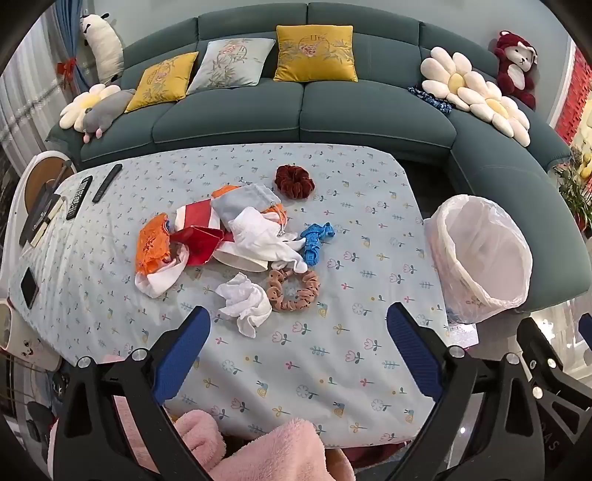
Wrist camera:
Do you think the dark red scrunchie at (295, 181) or the orange wrapper is closer to the camera?
Answer: orange wrapper
Do you think the teal sofa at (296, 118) or the grey pouch is closer to the camera?
Answer: grey pouch
Do you think the crumpled white tissue or the blue tape is closer to the camera?
Answer: crumpled white tissue
Do you think the tan scrunchie at (296, 291) or the table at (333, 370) is closer to the camera?
Answer: table
